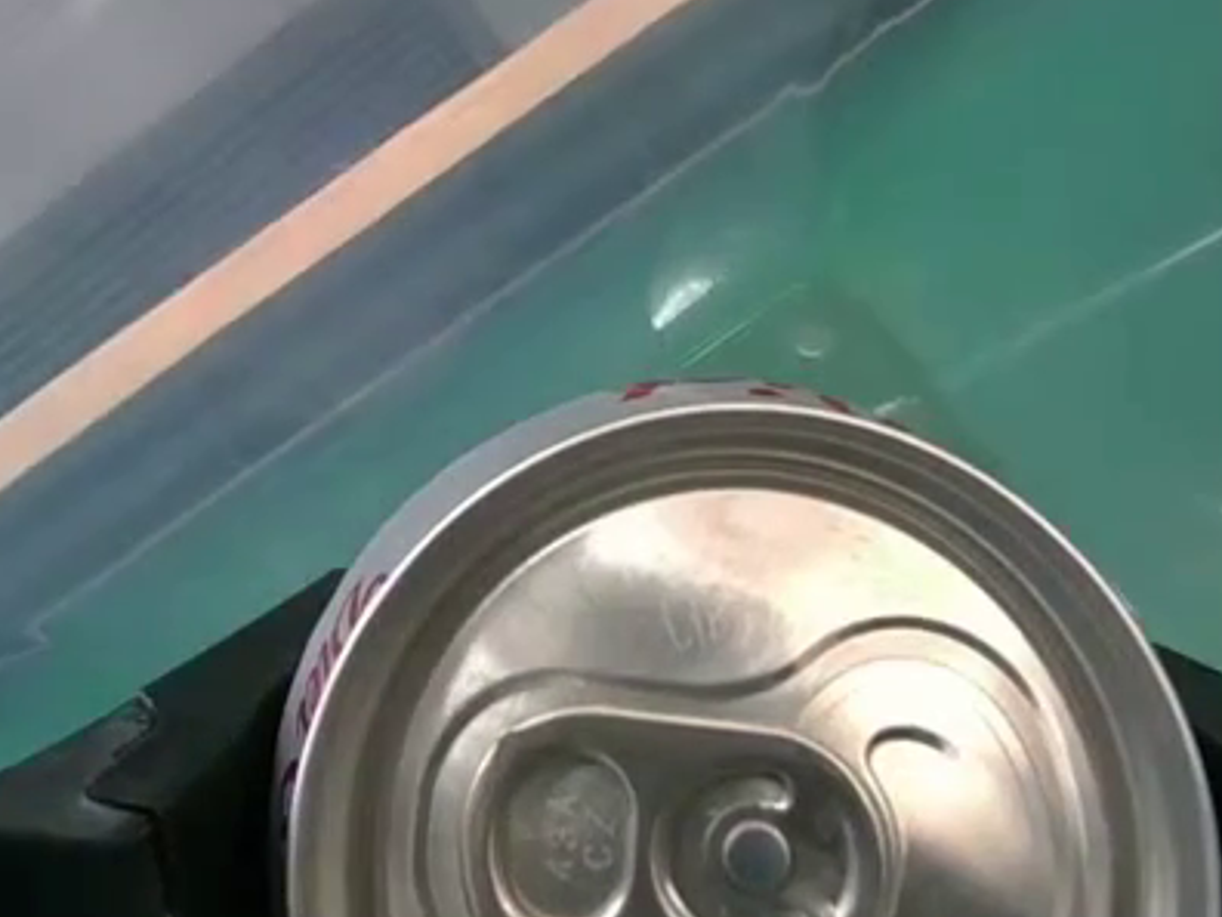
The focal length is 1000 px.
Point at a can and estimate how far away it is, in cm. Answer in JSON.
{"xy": [739, 727], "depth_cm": 6.6}
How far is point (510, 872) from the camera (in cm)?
6.6
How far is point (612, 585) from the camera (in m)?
0.070
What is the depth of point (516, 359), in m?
0.201
